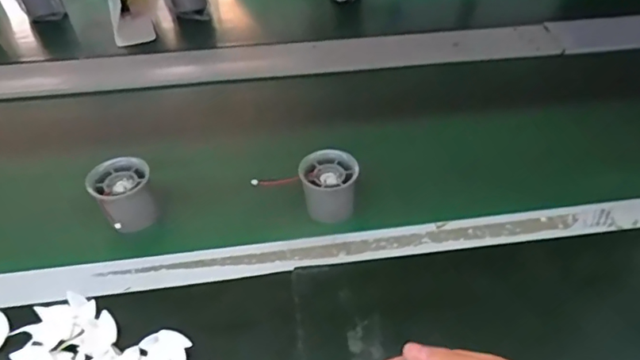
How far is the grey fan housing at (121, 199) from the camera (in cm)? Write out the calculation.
Endpoints: (122, 156), (122, 232)
True span ≈ 7.4 cm
Span in the image = 232 − 156 = 76 px
Focal length ≈ 510 px
Depth = focal length × true span / span in the image = 510 × 7.4 / 76 = 49.7 cm
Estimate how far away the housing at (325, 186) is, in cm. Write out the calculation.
Endpoints: (328, 149), (328, 223)
True span ≈ 7.4 cm
Span in the image = 223 − 149 = 74 px
Depth = focal length × true span / span in the image = 510 × 7.4 / 74 = 51.0 cm
